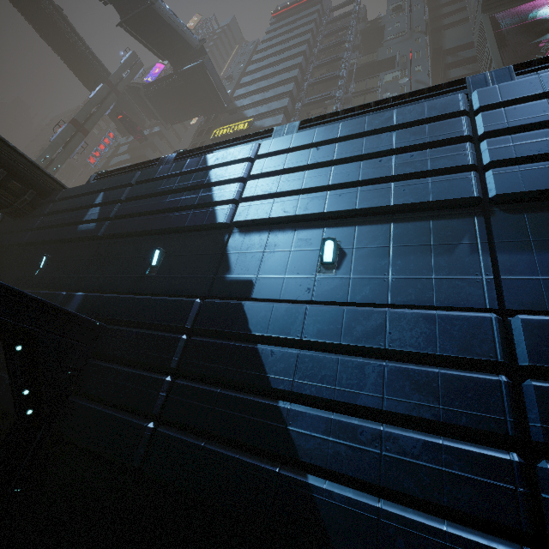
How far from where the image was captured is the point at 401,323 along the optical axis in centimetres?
470

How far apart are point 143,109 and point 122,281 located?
46186 mm

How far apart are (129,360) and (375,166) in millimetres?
7729

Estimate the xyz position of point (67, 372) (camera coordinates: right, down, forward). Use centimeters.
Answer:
(-507, 240, 671)

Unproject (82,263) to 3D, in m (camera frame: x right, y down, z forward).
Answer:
(-7.24, -0.40, 10.37)

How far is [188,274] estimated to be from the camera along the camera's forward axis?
25.5ft

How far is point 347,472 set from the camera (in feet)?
13.0

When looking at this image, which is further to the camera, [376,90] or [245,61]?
[245,61]

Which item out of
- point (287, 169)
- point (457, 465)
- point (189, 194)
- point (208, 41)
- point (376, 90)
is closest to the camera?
point (457, 465)

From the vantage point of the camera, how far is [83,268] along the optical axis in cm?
1016

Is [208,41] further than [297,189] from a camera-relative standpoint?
Yes

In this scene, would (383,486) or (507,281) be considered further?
(507,281)

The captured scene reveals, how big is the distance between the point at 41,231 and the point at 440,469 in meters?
16.8

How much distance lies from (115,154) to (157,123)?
9312 mm

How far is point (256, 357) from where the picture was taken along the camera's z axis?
544 cm

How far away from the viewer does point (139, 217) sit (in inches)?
396

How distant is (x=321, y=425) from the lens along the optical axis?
4.39 m

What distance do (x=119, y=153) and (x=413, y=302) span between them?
56462mm

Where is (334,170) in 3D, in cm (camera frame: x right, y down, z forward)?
(158, -277, 729)

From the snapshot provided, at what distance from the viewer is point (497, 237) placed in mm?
5023

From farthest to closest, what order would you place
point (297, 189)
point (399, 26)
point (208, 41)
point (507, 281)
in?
point (208, 41) → point (399, 26) → point (297, 189) → point (507, 281)

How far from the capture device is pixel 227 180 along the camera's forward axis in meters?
9.08

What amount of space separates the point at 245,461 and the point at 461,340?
3.97 m
